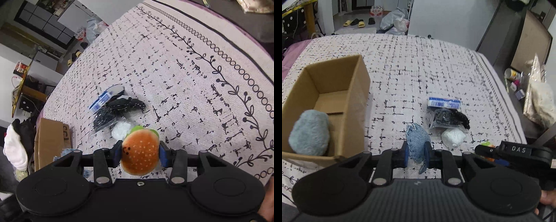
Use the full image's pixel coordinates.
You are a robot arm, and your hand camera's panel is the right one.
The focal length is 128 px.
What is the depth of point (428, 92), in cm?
33.9
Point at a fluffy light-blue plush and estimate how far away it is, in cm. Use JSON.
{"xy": [309, 133], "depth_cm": 13.6}
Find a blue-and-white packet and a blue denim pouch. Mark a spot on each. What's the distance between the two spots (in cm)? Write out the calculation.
Blue-and-white packet: at (444, 102), depth ≈ 27.2 cm
Blue denim pouch: at (417, 142), depth ≈ 14.4 cm
Difference in the image plane ≈ 8.1 cm
Depth difference = 27.2 - 14.4 = 12.8 cm
Straight-line distance = sqrt(difference in the image plane^2 + depth difference^2) = sqrt(8.1^2 + 12.8^2) = 15.1 cm
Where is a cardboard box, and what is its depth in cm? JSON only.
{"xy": [357, 95], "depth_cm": 18.3}
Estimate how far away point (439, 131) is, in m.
0.282
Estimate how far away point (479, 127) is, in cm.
30.2
